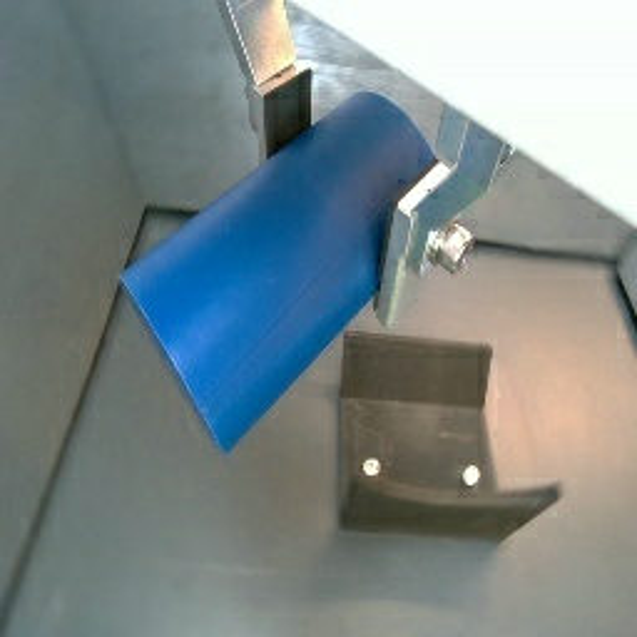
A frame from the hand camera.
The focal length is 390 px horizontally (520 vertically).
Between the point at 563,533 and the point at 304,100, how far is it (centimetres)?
approx. 29.6cm
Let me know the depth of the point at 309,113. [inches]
approx. 6.3in
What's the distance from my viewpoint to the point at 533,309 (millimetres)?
approx. 382mm
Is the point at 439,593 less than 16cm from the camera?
no
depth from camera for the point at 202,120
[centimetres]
approx. 38.8cm
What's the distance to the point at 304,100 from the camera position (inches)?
approx. 6.1in
